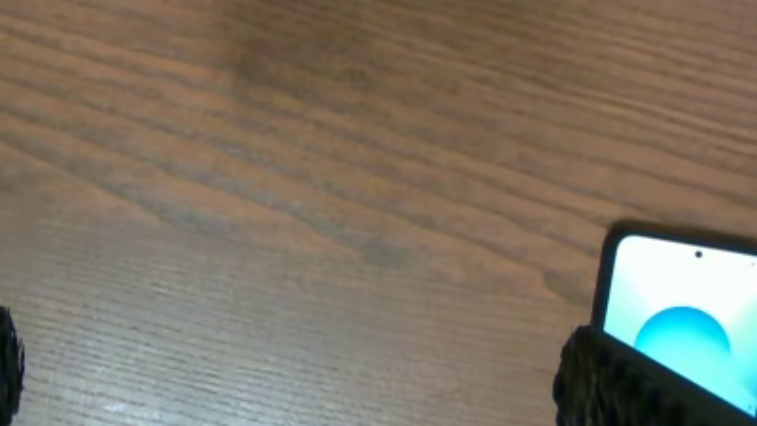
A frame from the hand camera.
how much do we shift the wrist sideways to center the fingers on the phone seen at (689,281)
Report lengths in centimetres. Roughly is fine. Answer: right: 17 cm
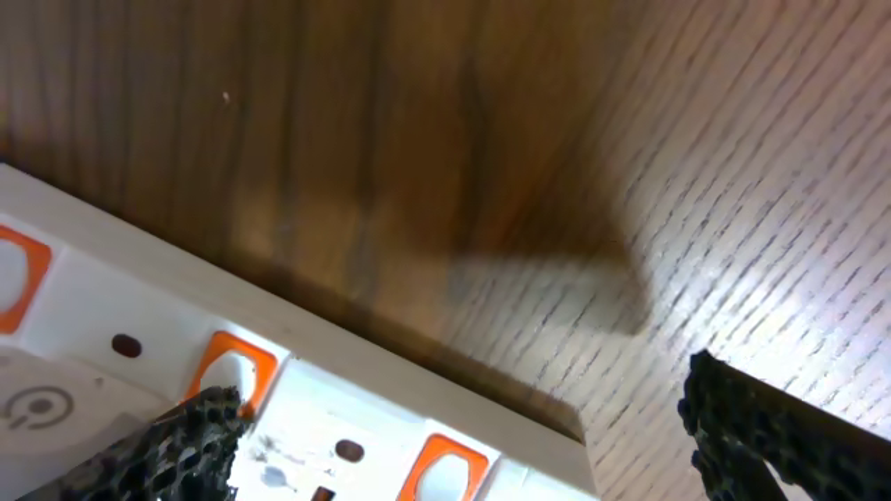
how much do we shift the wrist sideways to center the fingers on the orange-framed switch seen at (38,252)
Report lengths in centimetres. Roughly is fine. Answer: left: 9 cm
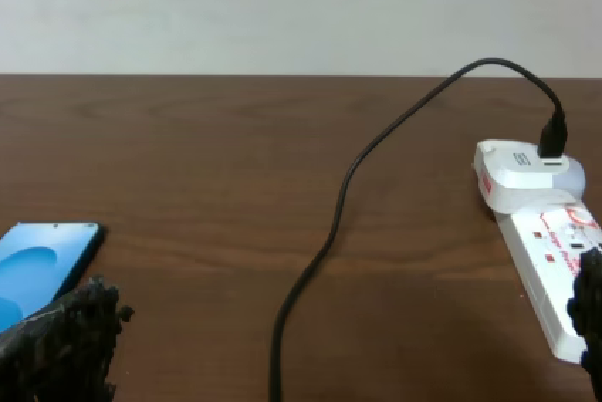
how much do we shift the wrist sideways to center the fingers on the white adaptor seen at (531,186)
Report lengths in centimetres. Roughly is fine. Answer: right: 14 cm
